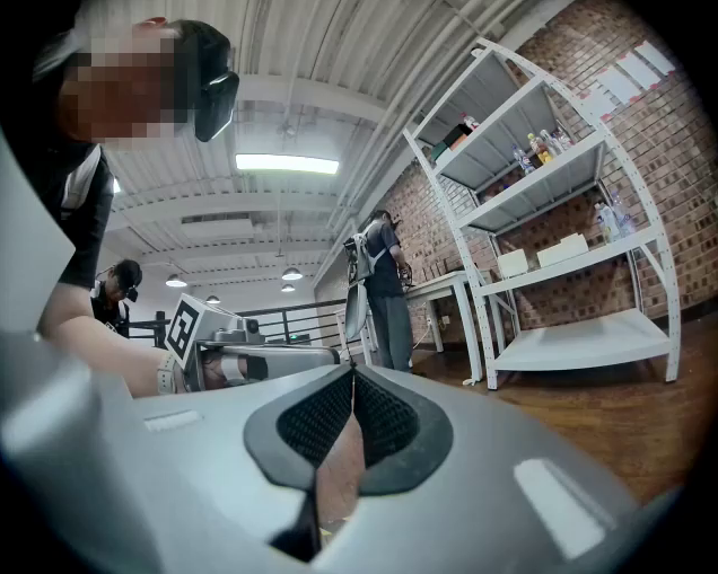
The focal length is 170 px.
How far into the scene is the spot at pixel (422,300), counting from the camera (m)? About 1.392 m from the camera.
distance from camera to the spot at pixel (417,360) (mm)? The camera is 1707 mm from the spot at pixel (417,360).
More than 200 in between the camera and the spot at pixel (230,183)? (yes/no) no
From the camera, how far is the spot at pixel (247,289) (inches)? 177.4 in, roughly.
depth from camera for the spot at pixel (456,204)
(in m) It's 1.456 m away.
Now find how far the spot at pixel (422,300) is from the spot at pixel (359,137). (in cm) Best guess: 225.2 cm.
